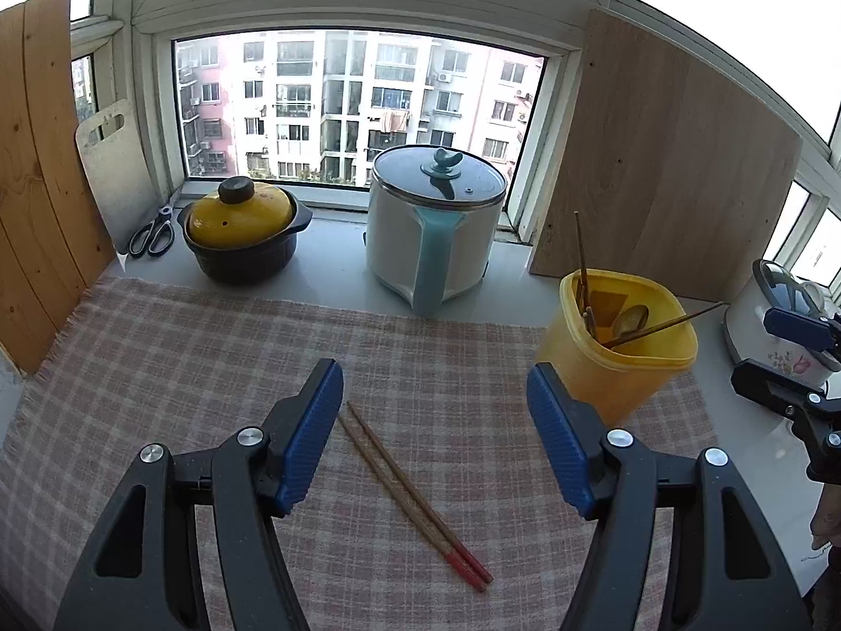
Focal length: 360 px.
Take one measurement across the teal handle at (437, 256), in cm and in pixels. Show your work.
True size ~ 11.2 cm
Endpoints: (435, 311), (439, 211)
Size in the image = sqrt((439 - 435)**2 + (311 - 211)**2) = 100 px
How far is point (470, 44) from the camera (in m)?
0.451
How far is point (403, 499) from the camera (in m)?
0.267
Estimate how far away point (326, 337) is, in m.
0.391
